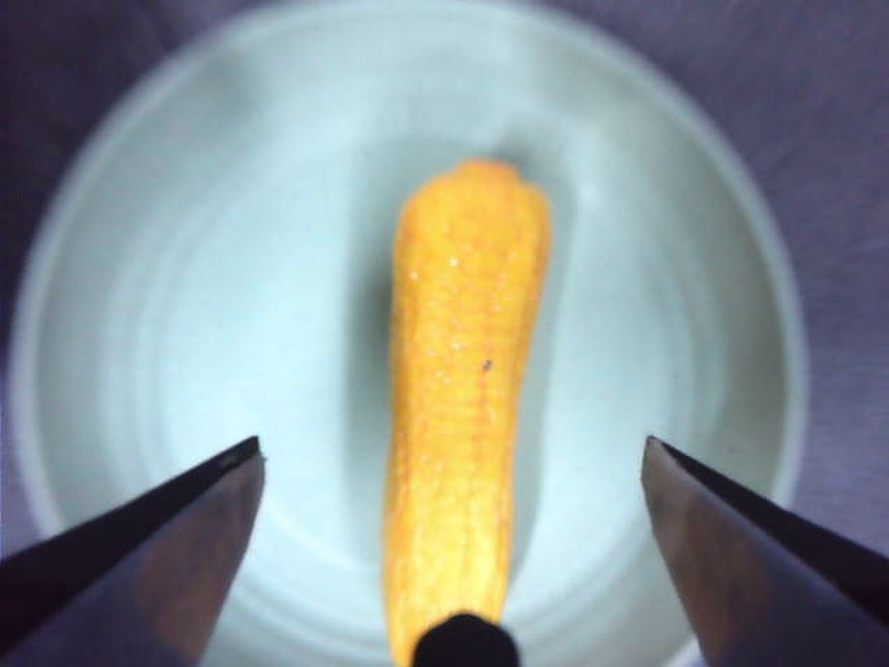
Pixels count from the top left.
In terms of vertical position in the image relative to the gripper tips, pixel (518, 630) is further down.
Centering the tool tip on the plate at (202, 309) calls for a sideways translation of 0.074 metres left.
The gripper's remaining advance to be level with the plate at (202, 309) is 0.058 metres.
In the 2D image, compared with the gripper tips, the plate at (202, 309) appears higher.
